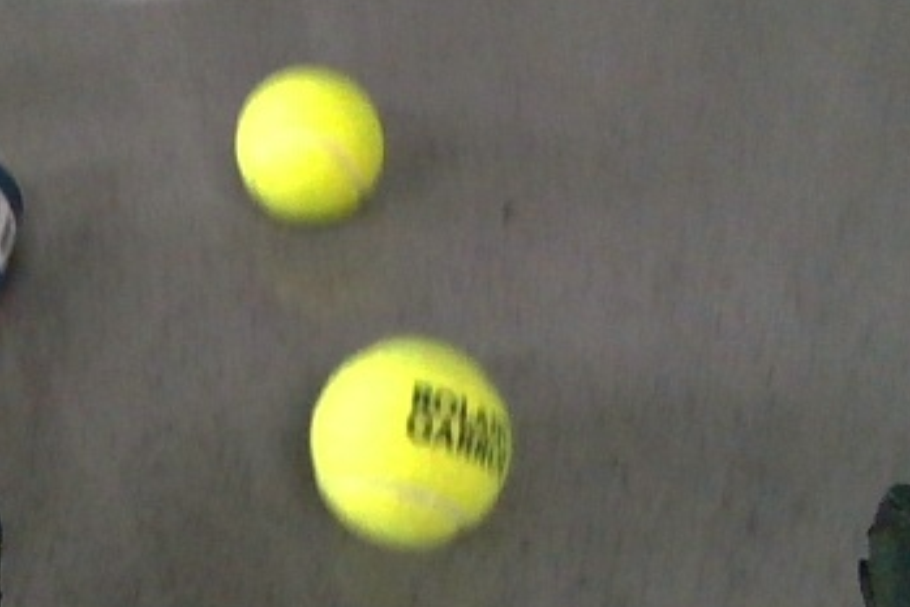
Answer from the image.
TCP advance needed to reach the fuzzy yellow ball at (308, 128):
0.339 meters.
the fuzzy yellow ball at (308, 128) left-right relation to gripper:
Left.
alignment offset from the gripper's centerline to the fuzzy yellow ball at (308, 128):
Left: 0.018 meters, down: 0.099 meters.
